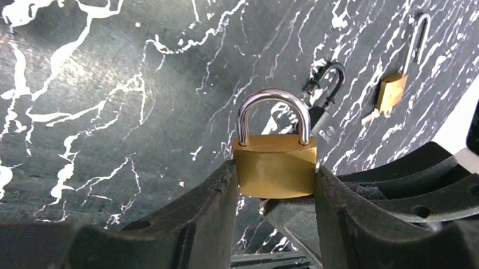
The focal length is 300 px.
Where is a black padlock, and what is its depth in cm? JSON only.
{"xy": [324, 127], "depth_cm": 37.2}
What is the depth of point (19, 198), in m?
0.203
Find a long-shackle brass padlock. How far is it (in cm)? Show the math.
Location: (391, 89)
Endpoints: (379, 112), (430, 16)
Size in pixels = sqrt((430 - 379)^2 + (112 - 16)^2) = 109 px
True size ≈ 14.9 cm
Depth = focal length * true size / size in pixels = 300 * 14.9 / 109 = 41.0 cm
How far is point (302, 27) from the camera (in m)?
0.287
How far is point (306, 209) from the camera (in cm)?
15.2
